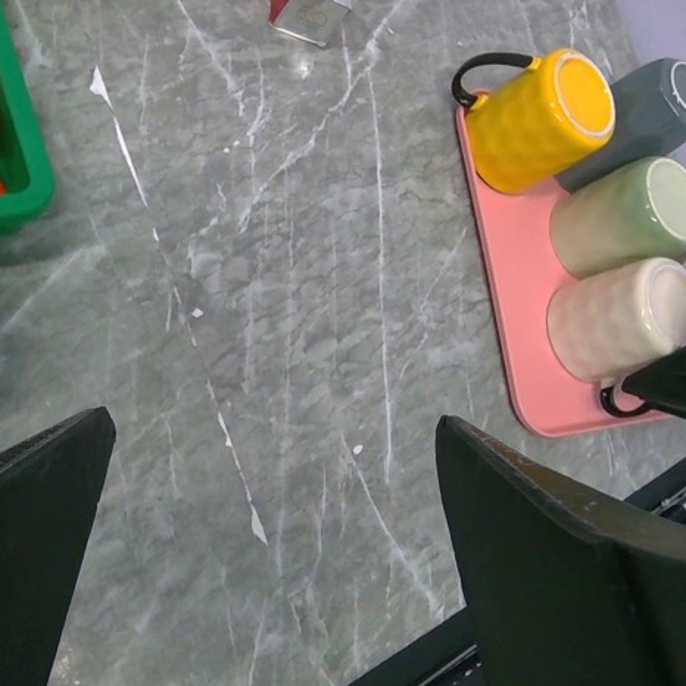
Which direction, right or left, would a camera pan that heads toward the green mug?
1. right
2. left
=> 1. right
Suppose the image is mirrored top-to-bottom; is the green mug then positioned higher in it than the white cup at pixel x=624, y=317?
1. no
2. yes
=> 1. no
